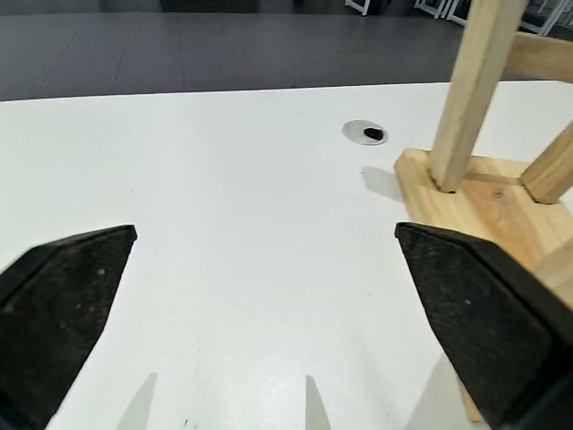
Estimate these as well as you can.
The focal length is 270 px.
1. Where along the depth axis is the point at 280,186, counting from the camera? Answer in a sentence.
From the viewpoint of this photo, the point at 280,186 is 28.7 cm away.
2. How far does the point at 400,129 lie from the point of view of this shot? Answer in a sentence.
Along the camera's viewing axis, the point at 400,129 is 39.9 cm out.
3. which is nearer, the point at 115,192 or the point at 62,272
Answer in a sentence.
From the camera's viewpoint, the closer of the point at 115,192 and the point at 62,272 is the point at 62,272.
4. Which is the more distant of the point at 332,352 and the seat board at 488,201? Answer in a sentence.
Between the point at 332,352 and the seat board at 488,201, the one lying at greater depth is the seat board at 488,201.
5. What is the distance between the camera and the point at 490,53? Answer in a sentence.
From the lens, the point at 490,53 is about 19.6 cm away.
